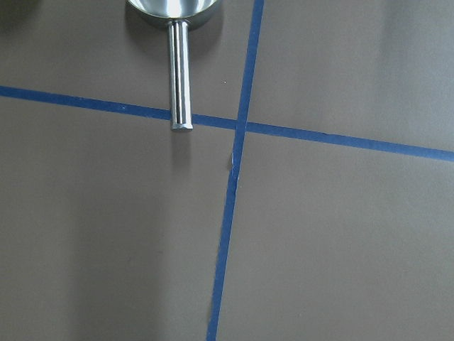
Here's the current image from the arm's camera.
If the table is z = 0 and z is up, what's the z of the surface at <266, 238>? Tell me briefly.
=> Its height is 0.0 centimeters.
